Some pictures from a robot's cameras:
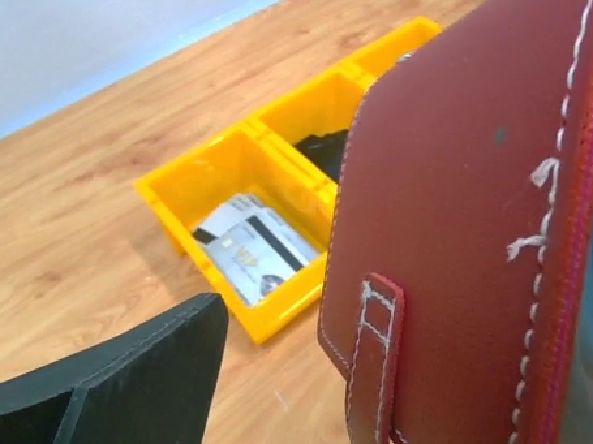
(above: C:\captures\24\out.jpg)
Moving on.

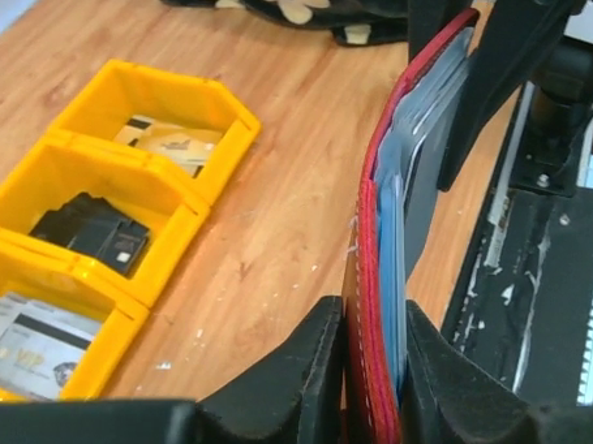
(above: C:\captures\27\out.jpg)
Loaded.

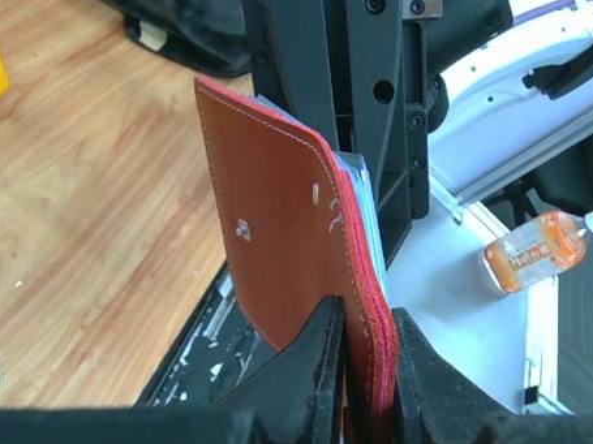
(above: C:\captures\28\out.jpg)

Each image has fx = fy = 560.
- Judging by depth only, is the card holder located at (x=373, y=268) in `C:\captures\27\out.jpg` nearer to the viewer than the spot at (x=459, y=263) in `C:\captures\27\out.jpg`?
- Yep.
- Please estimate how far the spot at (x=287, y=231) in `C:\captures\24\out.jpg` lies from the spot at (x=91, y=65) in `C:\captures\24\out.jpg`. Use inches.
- 15.0 inches.
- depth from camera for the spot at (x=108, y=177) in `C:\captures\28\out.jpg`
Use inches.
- 23.6 inches.
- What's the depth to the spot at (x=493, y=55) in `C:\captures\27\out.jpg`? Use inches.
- 6.4 inches.
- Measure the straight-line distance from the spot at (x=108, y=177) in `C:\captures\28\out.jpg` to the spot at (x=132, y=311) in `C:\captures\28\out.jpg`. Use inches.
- 5.6 inches.
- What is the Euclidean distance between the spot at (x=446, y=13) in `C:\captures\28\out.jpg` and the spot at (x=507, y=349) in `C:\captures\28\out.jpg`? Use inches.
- 28.2 inches.
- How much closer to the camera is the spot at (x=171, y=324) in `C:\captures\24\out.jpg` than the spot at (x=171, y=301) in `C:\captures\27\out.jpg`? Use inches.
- 17.6 inches.
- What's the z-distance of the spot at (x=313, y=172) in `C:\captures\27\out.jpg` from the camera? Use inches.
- 24.9 inches.
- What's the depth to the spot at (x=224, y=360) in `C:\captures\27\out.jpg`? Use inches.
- 20.6 inches.
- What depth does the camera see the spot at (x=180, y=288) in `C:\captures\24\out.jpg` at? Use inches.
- 21.1 inches.
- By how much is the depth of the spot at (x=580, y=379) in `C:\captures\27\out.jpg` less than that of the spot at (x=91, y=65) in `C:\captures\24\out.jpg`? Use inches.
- 11.0 inches.
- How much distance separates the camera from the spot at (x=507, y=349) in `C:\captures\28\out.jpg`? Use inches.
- 34.3 inches.
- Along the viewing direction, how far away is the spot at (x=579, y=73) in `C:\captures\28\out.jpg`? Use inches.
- 18.4 inches.
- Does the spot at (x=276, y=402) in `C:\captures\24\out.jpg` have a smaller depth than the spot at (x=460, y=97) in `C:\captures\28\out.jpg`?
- Nope.
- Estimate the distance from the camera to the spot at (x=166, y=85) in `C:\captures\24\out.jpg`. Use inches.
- 29.1 inches.
